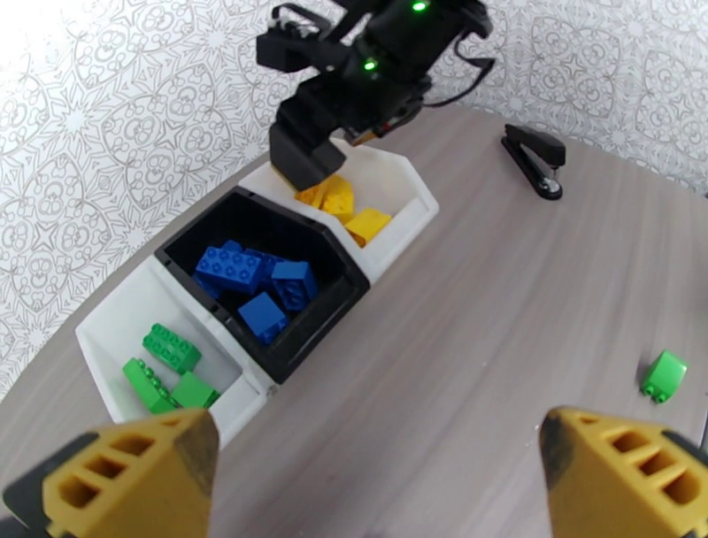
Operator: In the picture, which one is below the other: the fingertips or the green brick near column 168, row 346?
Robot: The fingertips
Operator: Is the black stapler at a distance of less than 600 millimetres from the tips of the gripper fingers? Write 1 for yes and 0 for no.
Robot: 1
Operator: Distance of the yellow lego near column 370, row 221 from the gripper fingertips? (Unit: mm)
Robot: ~300 millimetres
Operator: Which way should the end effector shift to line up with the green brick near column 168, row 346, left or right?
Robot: Left
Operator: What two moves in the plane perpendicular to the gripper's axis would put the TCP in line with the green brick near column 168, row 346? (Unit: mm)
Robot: 199 millimetres left, 137 millimetres down
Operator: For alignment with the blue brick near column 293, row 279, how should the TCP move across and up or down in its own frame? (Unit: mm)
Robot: 68 millimetres left, 79 millimetres down
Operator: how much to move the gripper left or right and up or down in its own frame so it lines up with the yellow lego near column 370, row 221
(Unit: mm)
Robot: 1 millimetre left / 58 millimetres down
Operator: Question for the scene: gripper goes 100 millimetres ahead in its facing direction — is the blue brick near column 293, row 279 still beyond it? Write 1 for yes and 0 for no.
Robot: 1
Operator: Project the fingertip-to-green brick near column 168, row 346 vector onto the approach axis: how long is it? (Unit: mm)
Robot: ~181 millimetres
